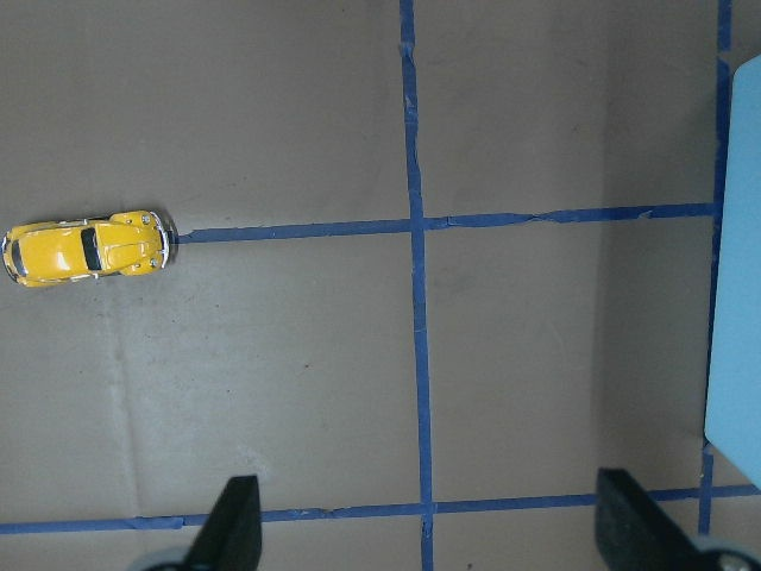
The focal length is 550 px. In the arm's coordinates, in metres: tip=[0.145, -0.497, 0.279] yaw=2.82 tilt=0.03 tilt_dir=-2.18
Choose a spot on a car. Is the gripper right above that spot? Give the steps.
Car: at (45, 255)
Where the gripper would land: (396, 327)
Offset right in the image ≈ -0.252 m
Offset up in the image ≈ 0.065 m
Image right, in the arm's axes = (cos(yaw), sin(yaw)) = (cos(2.82), sin(2.82)) = (-0.949, 0.316)
Image up, in the arm's axes = (-sin(yaw), cos(yaw)) = (-0.316, -0.949)
Move = offset right × image right + offset up × image up = -0.252 × (-0.949, 0.316) + 0.065 × (-0.316, -0.949) = (0.219, -0.141) m
New position = tip + move = (0.145, -0.497) + (0.219, -0.141) = (0.364, -0.638) m
Length of the move = √(0.219² + (-0.141)²) = 0.260 m
Lined up (within 0.02 m)? 0.260 ≥ 0.02, so no
